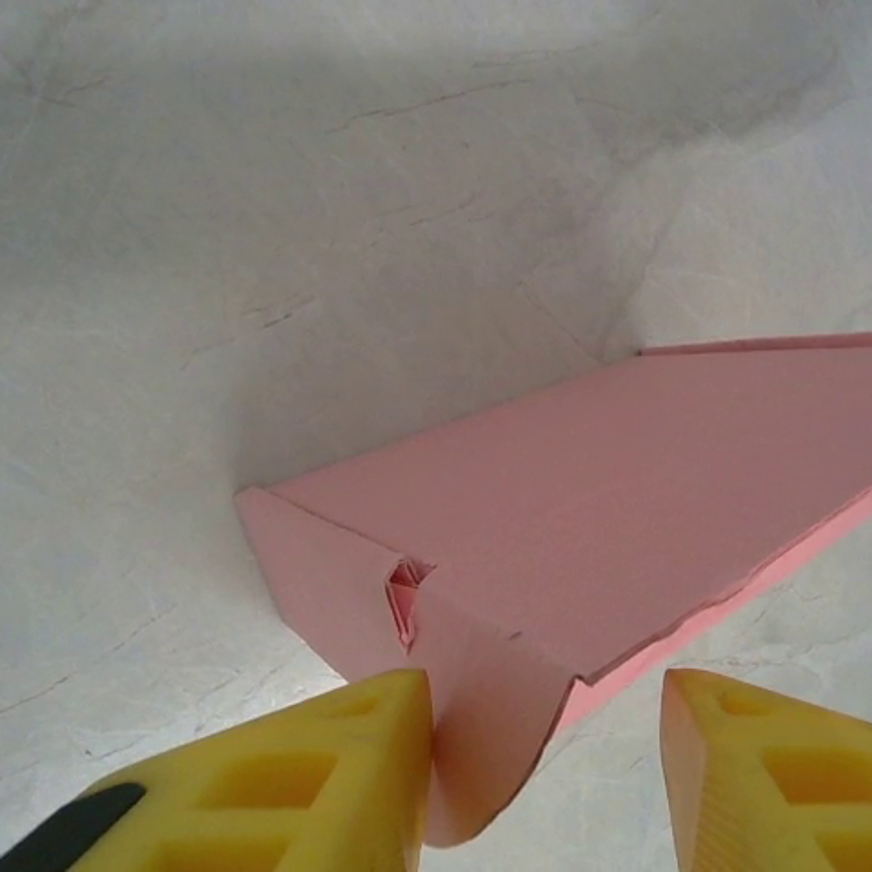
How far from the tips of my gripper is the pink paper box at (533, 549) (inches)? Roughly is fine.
1 inch
